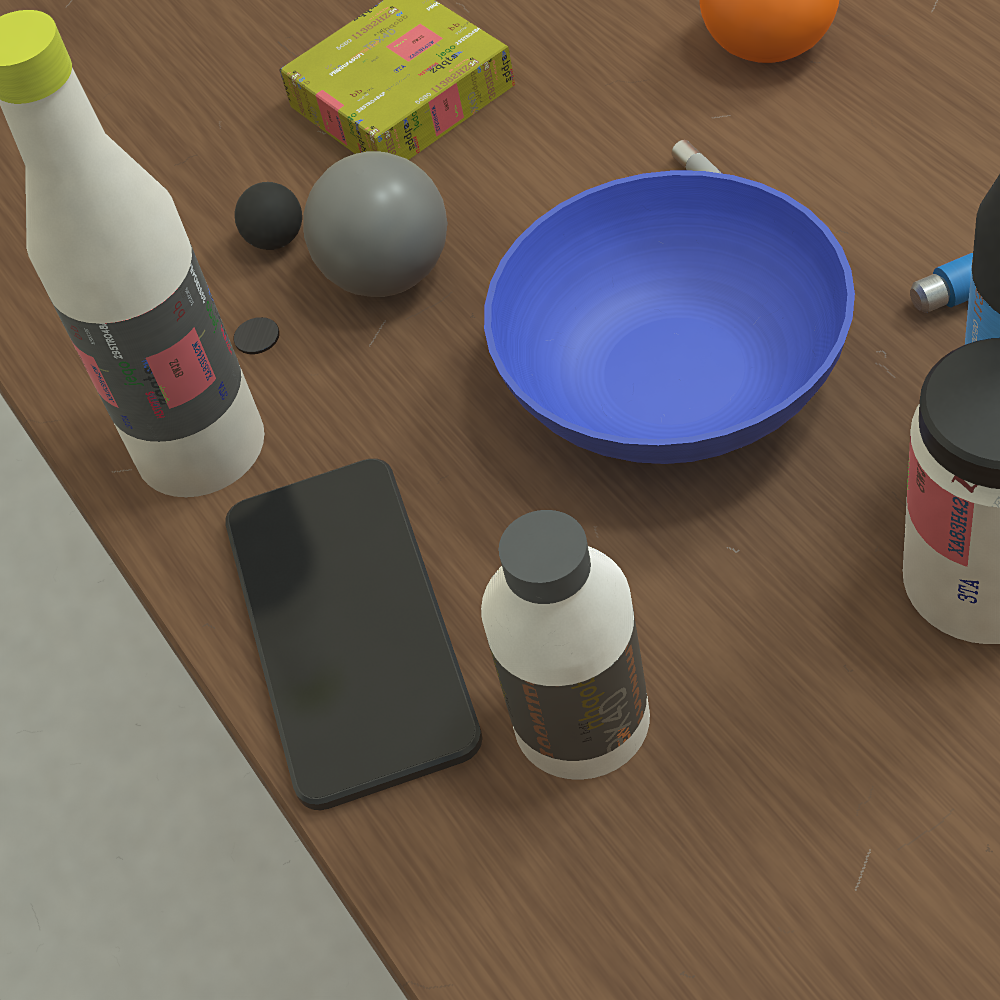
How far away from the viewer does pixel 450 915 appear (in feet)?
2.15

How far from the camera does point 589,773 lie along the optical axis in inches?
26.59

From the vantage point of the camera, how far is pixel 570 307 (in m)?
0.80

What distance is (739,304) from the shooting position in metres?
0.80

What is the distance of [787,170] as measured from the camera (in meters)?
0.86

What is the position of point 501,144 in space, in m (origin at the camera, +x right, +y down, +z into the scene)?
(0.001, -0.179, 0.897)

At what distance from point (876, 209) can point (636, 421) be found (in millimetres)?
166

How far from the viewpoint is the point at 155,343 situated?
0.71 meters

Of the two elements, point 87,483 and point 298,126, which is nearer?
point 87,483

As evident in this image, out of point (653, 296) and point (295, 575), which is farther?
point (653, 296)

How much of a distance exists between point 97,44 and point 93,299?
36.1 cm

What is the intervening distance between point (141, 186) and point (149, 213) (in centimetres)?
1.1

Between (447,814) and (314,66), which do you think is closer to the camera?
(447,814)

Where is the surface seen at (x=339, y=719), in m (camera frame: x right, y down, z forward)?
(-0.063, 0.086, 0.701)

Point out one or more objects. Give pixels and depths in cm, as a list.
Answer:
- box (398, 77): 89.9 cm
- phone (350, 635): 72.4 cm

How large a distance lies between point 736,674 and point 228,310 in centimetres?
31.7

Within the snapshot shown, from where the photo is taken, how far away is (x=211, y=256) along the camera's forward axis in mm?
880

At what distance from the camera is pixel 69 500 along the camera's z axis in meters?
1.63
